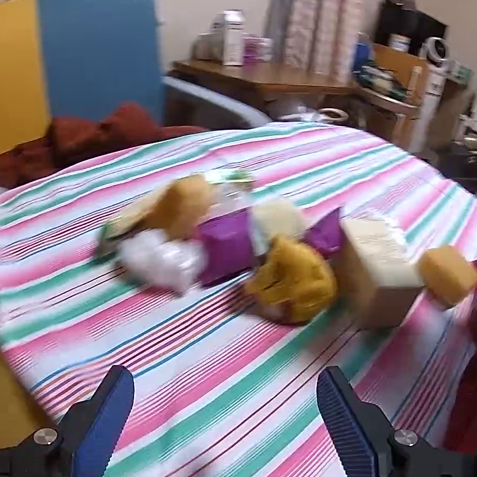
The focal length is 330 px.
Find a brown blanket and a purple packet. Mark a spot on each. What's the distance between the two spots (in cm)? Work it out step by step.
Brown blanket: pixel (72, 139), depth ≈ 59.3 cm
Purple packet: pixel (224, 236), depth ≈ 26.9 cm
Offset across the image ≈ 41.1 cm
Depth offset = 59.3 - 26.9 = 32.4 cm
Straight-line distance = √(offset across the image² + depth offset²) = √(41.1² + 32.4²) = 52.3 cm
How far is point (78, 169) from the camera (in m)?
0.42
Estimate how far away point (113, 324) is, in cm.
25.0
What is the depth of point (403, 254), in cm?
26.6
